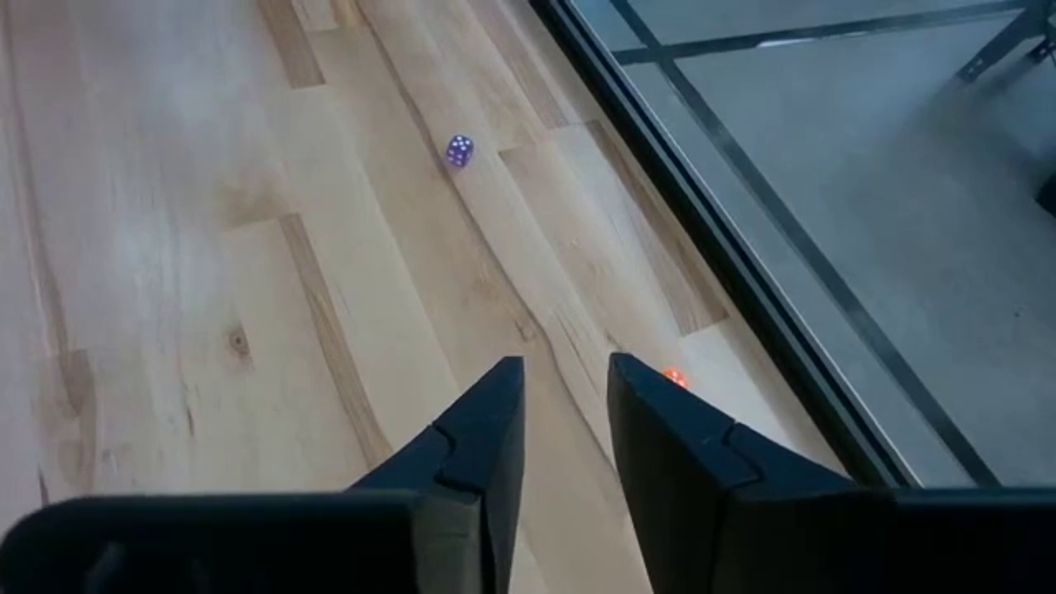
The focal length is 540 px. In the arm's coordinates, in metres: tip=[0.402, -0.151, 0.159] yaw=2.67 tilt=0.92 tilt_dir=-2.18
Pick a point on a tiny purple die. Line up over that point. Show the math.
Tiny purple die: at (459, 152)
Going straight down, the gripper lands at: (484, 518)
Gap right in the picture ≈ -0.027 m
Gap up in the picture ≈ 0.212 m
Picture right, in the arm's axes = (cos(yaw), sin(yaw)) = (cos(2.67), sin(2.67)) = (-0.891, 0.454)
Picture up, in the arm's axes = (-sin(yaw), cos(yaw)) = (-0.454, -0.891)
Move = gap right * picture right + gap up * picture up = -0.027 * (-0.891, 0.454) + 0.212 * (-0.454, -0.891) = (-0.072, -0.201) m
Target = tip + move = (0.402, -0.151) + (-0.072, -0.201) = (0.330, -0.352) m
Distance to move = sqrt((-0.072)^2 + (-0.201)^2) = 0.214 m
Lined up already (within 0.02 m)? 0.214 >= 0.02, so no
